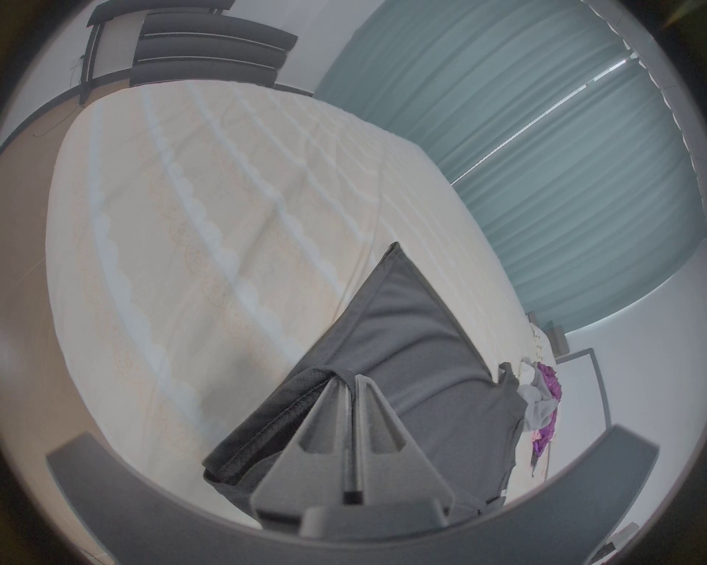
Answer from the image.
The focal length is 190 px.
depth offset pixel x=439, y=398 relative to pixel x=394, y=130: -1.090 meters
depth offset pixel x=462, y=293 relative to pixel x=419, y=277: 0.097 meters
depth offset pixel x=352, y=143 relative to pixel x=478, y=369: 0.080 meters
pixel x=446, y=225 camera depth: 0.510 meters
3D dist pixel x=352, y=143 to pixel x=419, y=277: 0.330 meters
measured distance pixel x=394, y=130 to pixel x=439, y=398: 1.788 meters
